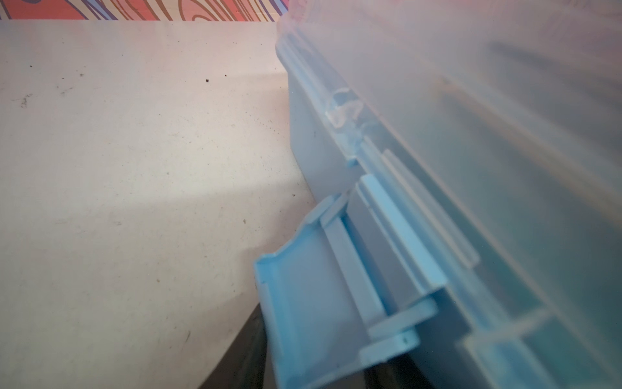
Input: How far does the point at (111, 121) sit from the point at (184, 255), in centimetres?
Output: 14.4
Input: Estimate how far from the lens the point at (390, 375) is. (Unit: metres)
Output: 0.061
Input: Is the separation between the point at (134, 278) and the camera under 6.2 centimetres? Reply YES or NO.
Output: NO
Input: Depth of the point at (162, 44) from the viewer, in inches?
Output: 11.1
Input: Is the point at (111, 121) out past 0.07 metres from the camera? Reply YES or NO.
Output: YES
